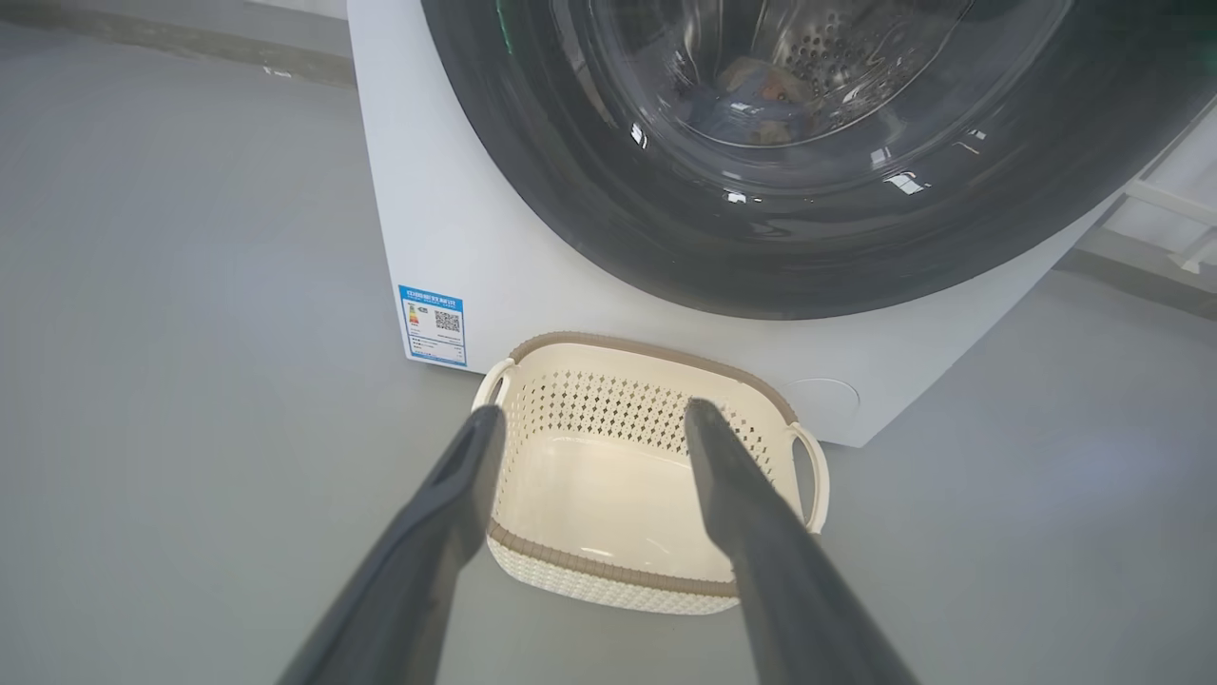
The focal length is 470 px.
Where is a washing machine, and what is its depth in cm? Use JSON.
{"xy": [771, 186], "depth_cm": 35.2}
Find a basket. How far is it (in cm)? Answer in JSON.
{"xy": [597, 536], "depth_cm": 41.5}
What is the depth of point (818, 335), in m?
0.442
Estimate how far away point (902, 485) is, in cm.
54.4
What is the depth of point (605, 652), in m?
0.352
